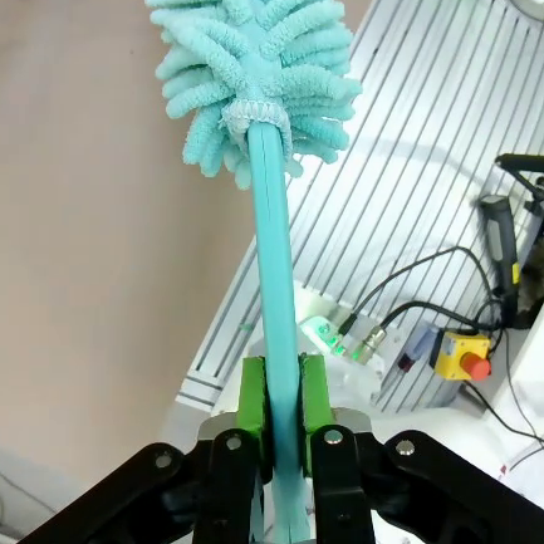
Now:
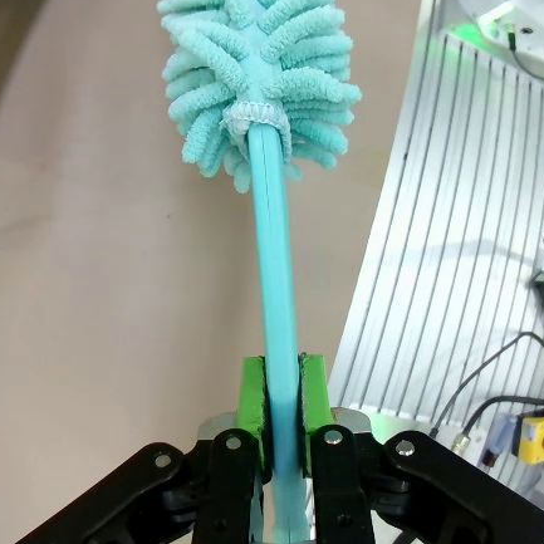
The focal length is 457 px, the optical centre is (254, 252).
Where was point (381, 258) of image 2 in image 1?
hidden
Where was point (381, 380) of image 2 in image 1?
[311, 256]
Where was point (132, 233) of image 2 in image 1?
[94, 65]
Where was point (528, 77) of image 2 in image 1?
[516, 12]
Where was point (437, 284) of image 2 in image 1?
[383, 177]
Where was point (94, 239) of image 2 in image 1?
[58, 67]
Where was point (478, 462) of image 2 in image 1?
[394, 363]
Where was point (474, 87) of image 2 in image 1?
[459, 6]
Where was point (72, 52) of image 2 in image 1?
out of view
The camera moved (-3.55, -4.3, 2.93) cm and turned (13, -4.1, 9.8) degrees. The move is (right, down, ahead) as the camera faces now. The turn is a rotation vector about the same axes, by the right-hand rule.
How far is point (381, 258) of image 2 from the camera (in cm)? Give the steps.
Same point in image 1: hidden, so can't triangulate
Depth by eye ≈ 60.6 cm
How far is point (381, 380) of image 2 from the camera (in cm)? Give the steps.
Same point in image 1: (311, 256)
Lens distortion: too large to triangulate
Depth by eye ≈ 59.7 cm
